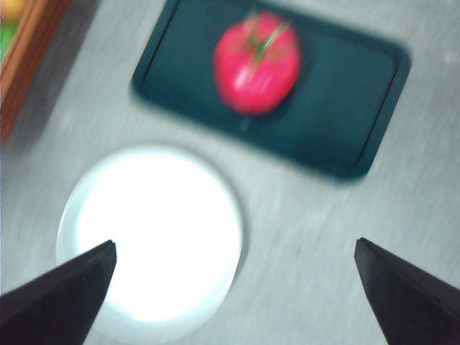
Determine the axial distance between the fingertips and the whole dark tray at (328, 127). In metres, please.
0.221 m
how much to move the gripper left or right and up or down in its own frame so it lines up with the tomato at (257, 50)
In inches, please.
0.7 in right, 2.7 in up
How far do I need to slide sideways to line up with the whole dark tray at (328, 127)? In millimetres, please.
94 mm right
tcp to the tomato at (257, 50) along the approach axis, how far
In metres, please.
0.195 m
